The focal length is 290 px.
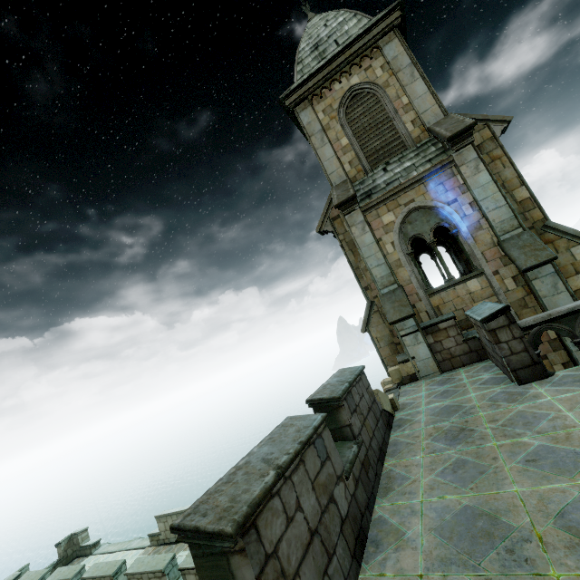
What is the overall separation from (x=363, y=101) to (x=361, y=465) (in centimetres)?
1335

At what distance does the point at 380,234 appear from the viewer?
36.3 feet

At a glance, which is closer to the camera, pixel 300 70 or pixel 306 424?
pixel 306 424

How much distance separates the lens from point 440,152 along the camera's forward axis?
33.5 feet

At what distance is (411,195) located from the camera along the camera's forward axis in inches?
418

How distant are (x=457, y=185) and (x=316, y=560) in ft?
36.1

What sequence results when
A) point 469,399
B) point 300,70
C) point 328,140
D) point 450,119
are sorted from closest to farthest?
point 469,399 < point 450,119 < point 328,140 < point 300,70

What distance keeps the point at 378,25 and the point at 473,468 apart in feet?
49.7

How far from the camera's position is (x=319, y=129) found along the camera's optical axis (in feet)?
42.5

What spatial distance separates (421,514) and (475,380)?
17.0ft

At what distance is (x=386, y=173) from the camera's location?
1134cm

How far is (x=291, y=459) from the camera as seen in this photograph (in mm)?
3197

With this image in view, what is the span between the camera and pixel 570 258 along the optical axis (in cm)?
933

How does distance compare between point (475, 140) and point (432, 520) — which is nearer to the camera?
point (432, 520)

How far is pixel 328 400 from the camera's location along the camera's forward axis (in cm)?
520

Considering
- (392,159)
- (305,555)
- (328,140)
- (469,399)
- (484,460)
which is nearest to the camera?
(305,555)

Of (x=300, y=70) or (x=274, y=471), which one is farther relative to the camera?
(x=300, y=70)

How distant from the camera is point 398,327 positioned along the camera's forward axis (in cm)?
1029

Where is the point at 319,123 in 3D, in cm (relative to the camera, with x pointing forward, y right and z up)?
(1295, 131, 742)

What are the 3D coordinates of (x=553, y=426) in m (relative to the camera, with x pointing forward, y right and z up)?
(4.60, 4.18, -2.16)

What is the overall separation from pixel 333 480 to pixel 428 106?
42.2 feet

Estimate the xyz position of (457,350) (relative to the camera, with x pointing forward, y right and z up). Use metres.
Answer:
(9.56, 5.51, -1.99)

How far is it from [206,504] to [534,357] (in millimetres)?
7168
